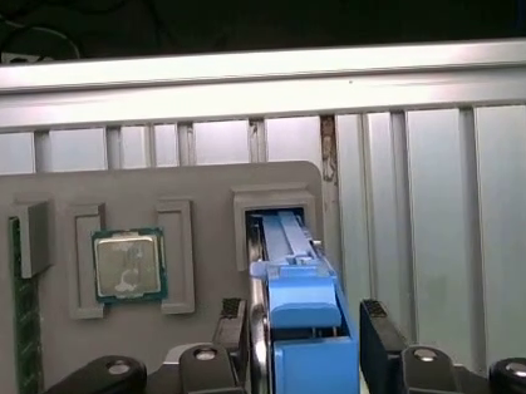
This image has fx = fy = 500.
The processor chip — how wide is it in reality?
Answer:
3.6 cm
Tell me which of the disk and the memory stick sits nearer to the lens.
Answer:
The disk
